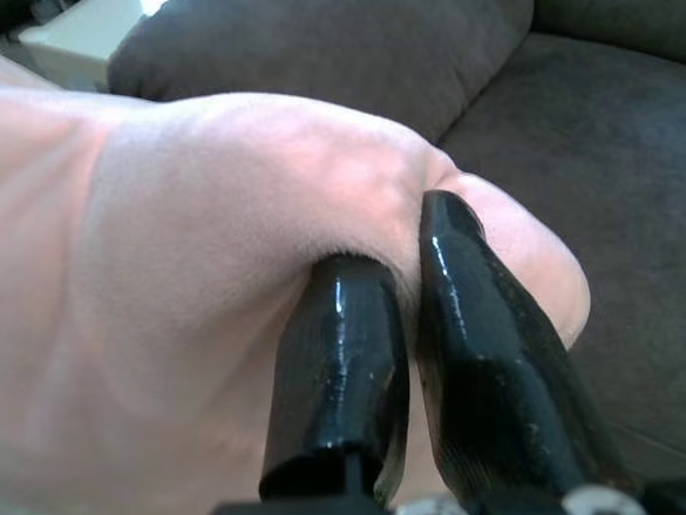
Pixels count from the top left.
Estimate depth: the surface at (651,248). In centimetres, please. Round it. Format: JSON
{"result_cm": 40}

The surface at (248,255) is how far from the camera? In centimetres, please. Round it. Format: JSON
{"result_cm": 7}

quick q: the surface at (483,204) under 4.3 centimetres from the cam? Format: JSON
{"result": false}

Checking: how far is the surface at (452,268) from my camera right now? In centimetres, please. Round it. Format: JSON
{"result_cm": 7}

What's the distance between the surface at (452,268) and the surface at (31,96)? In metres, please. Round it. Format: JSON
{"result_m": 0.13}

